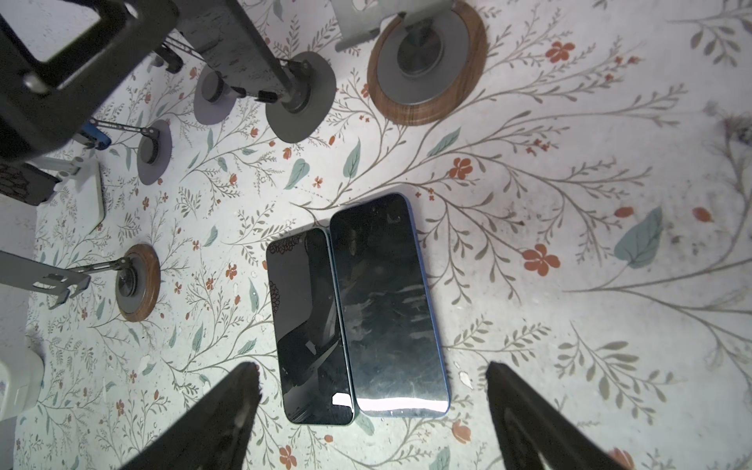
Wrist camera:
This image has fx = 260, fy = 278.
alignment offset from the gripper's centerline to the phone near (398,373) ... 1.7cm right / 8.2cm down.
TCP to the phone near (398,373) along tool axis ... 6.4cm.
